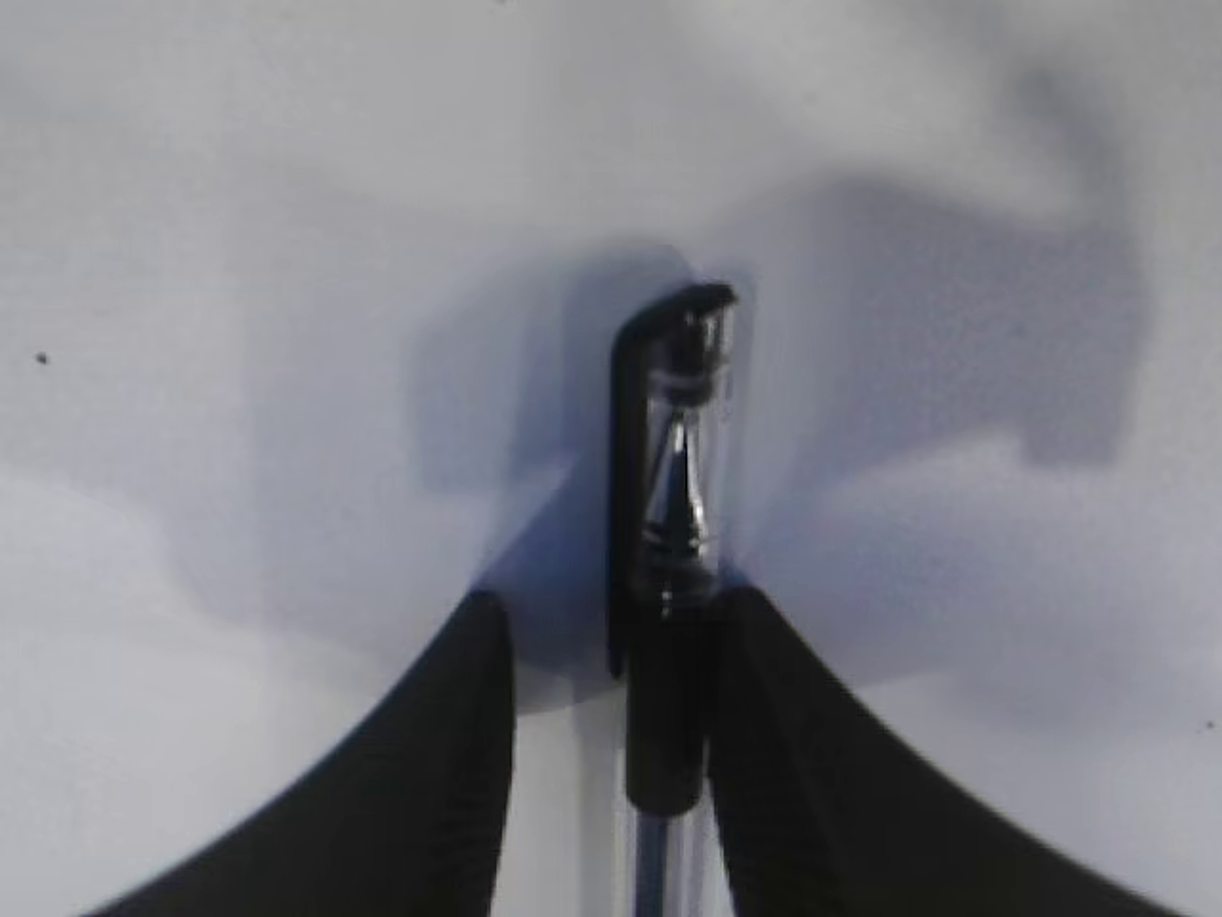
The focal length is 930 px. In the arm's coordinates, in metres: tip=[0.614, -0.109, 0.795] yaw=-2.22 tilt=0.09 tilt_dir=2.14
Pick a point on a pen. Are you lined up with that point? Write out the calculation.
Pen: at (678, 480)
Where the gripper would land: (606, 618)
Error right in the image ≈ 0.008 m
Error up in the image ≈ 0.025 m
Image right, in the arm's axes = (cos(yaw), sin(yaw)) = (cos(-2.22), sin(-2.22)) = (-0.605, -0.797)
Image up, in the arm's axes = (-sin(yaw), cos(yaw)) = (0.797, -0.605)
Move = error right × image right + error up × image up = 0.008 × (-0.605, -0.797) + 0.025 × (0.797, -0.605) = (0.015, -0.022) m
New position = tip + move = (0.614, -0.109) + (0.015, -0.022) = (0.629, -0.131) m
Length of the move = √(0.015² + (-0.022)²) = 0.027 m
Lined up (within 0.02 m)? 0.027 ≥ 0.02, so no
